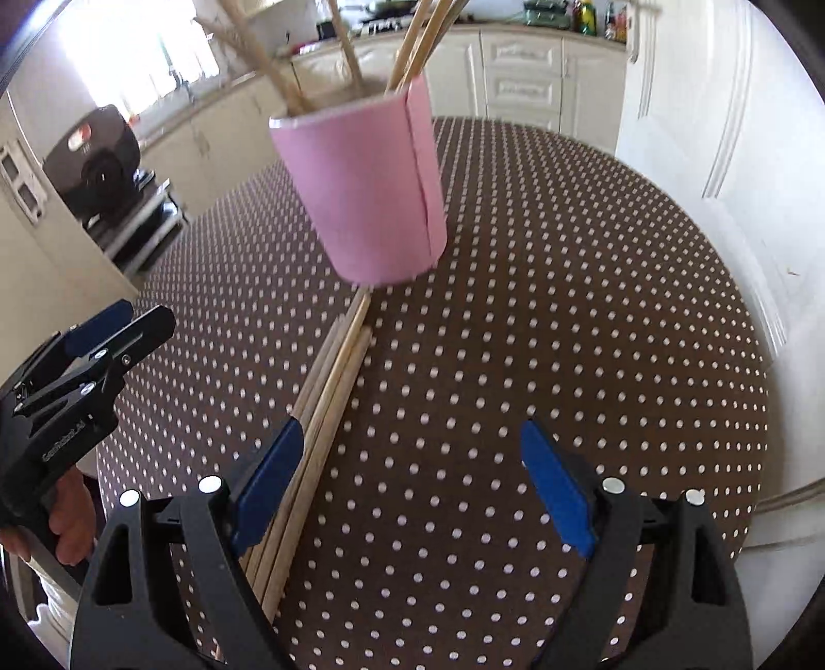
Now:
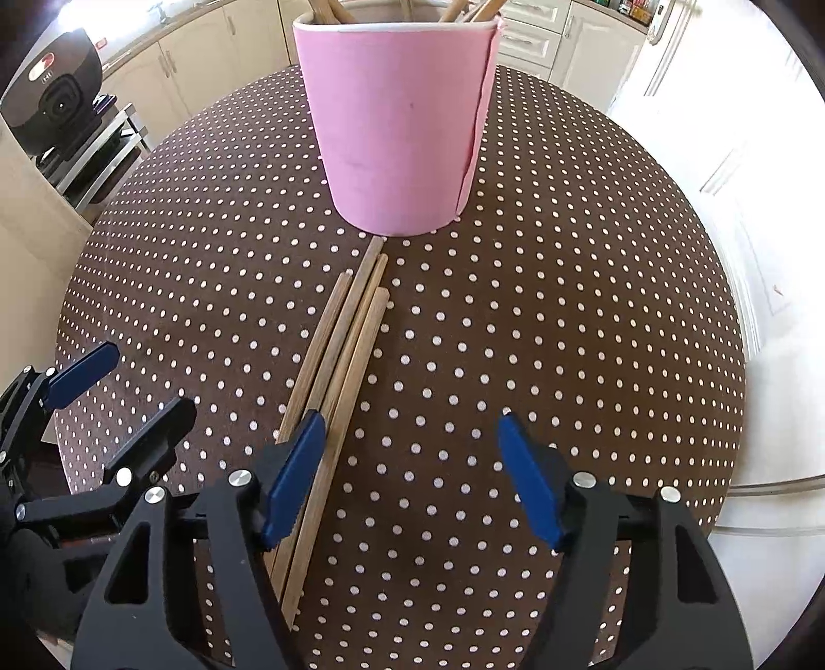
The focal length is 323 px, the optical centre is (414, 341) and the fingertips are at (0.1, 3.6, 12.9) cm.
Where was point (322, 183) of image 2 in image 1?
[323, 247]
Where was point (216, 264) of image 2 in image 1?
[240, 318]
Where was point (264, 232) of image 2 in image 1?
[277, 291]
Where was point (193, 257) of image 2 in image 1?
[222, 314]
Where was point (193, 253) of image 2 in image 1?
[222, 311]
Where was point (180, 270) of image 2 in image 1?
[211, 325]
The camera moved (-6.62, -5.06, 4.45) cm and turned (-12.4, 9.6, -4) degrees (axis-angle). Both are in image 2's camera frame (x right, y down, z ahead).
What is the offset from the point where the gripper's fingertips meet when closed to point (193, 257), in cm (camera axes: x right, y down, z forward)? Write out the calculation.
Same point in image 1: (222, 314)
Lens distortion: noticeable, but triangulation still works here
Corrected for the turn = (222, 314) rotated by (12.4, -9.6, 4) degrees = (132, 214)
Parallax in x = 132 - 193 = -61 px
Pixels from centre = 132 - 414 = -282 px
Depth = (focal length * move right - pixels from centre * move ahead) / parallax = (323 * (-6.62) - (-282) * 4.45) / (-61) = (-2138.26 - (-1254.9)) / (-61) = -883.36 / (-61) = 14.5 cm
Right of the camera: about -12.4 cm
Down from the camera: about -4.7 cm
Offset = (right, down, depth) - fingertips = (-12.4, -4.7, 14.5) - (0.1, 3.6, 12.9) = (-12.5, -8.3, 1.6) cm
Between the fingers? no
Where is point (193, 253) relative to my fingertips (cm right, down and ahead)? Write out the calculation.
Same point in image 1: (222, 311)
Lens distortion: noticeable, but triangulation still works here
Corrected for the turn = (222, 311) rotated by (12.4, -9.6, 4) degrees = (132, 210)
Parallax in x = 132 - 193 = -61 px
Pixels from centre = 132 - 414 = -282 px
Depth = (focal length * move right - pixels from centre * move ahead) / parallax = (323 * (-6.62) - (-282) * 4.45) / (-61) = (-2138.26 - (-1254.9)) / (-61) = -883.36 / (-61) = 14.5 cm
Right of the camera: about -12.4 cm
Down from the camera: about -5.0 cm
Offset = (right, down, depth) - fingertips = (-12.4, -5.0, 14.5) - (0.1, 3.6, 12.9) = (-12.5, -8.6, 1.6) cm
Between the fingers? no
